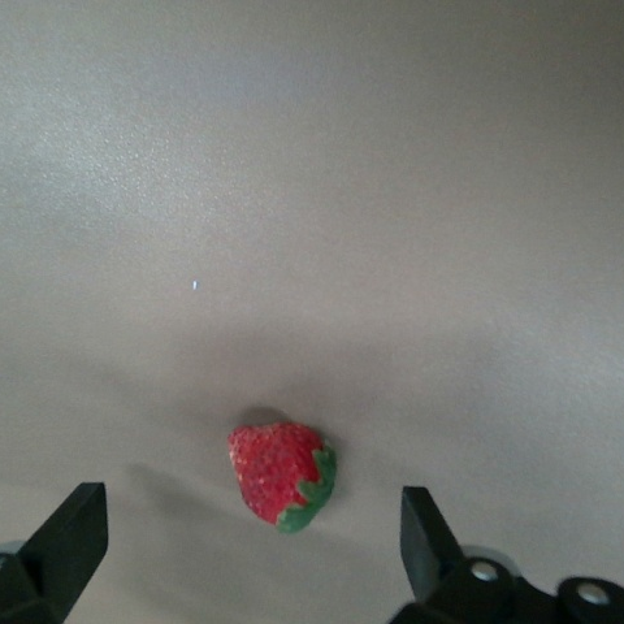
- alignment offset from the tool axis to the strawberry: Right 0.8 centimetres / up 1.7 centimetres.
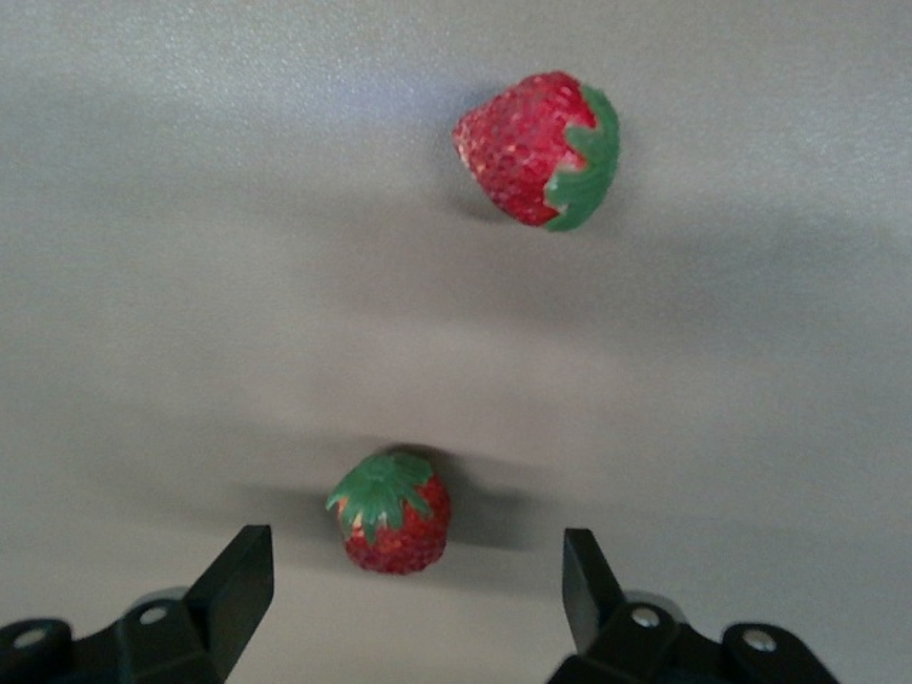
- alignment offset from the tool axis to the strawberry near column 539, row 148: Right 2.6 centimetres / up 10.4 centimetres.
